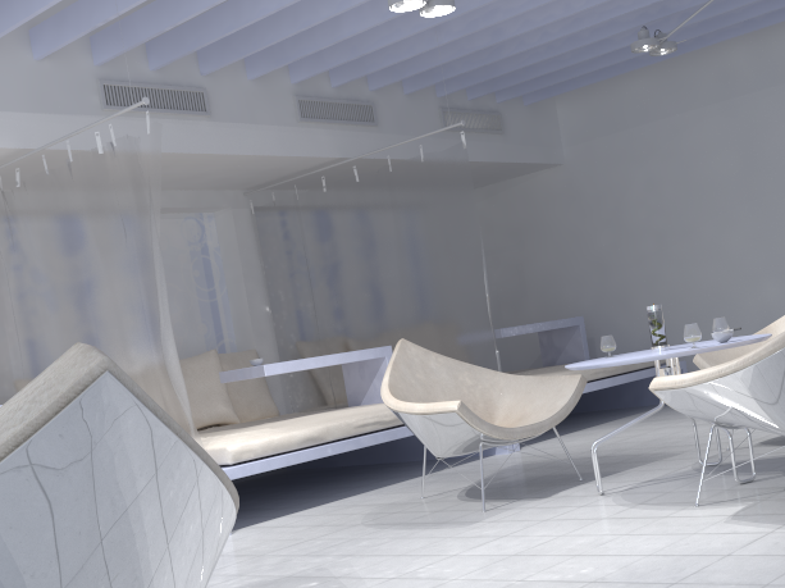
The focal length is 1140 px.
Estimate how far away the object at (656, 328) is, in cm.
460.4
